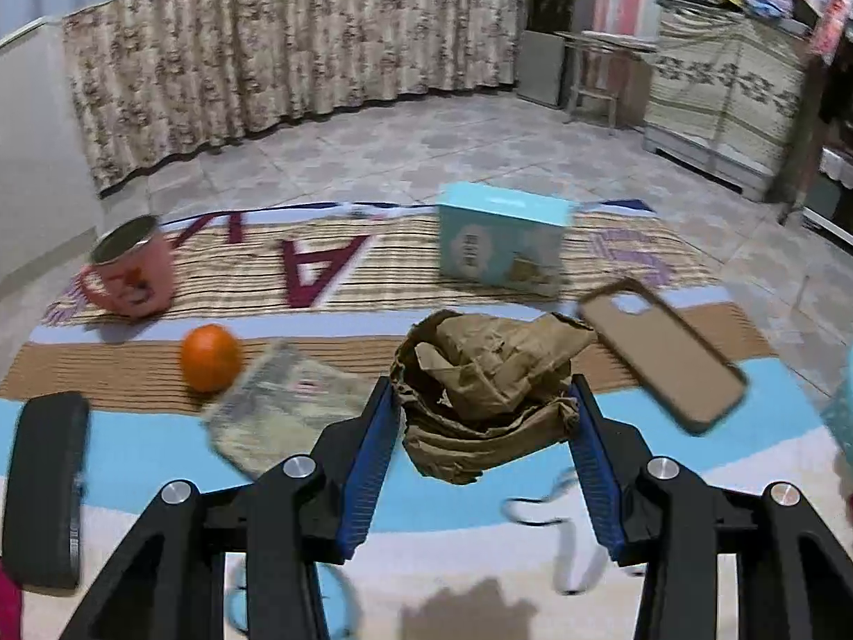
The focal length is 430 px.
If the arm's fingers were set just wide enough for the brown paper at 481,386, would they be too wide for the teal box at 500,236?
1) yes
2) no
2) no
Which one is the better candidate to cover up the other by being placed over it, the brown paper at 481,386 or the teal box at 500,236?
1) the brown paper
2) the teal box
2) the teal box
